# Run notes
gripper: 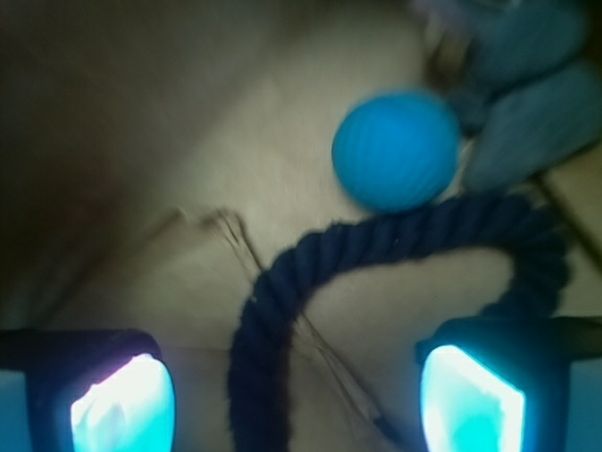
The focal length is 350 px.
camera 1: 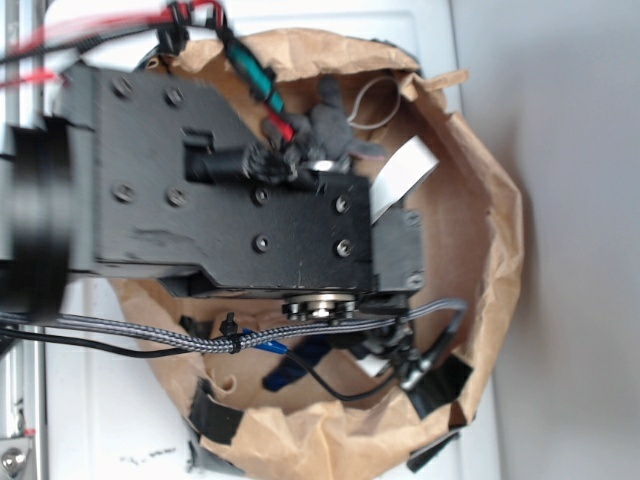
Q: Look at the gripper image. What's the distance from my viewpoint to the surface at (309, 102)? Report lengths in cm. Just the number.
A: 13.6
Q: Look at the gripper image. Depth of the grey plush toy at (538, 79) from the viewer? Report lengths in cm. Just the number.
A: 10.2
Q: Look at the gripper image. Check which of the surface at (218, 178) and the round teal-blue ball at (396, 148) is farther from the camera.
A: surface at (218, 178)
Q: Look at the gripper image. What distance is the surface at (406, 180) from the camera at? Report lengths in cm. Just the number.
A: 10.7
